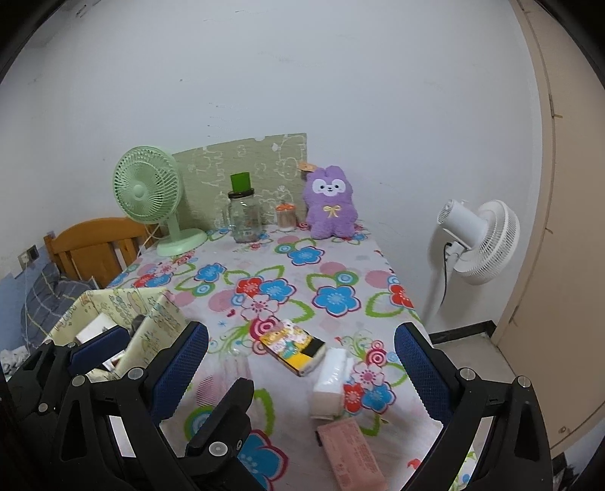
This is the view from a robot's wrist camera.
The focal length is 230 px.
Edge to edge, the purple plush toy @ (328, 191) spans 4.8 inches.
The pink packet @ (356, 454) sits 6.1 inches from the camera.
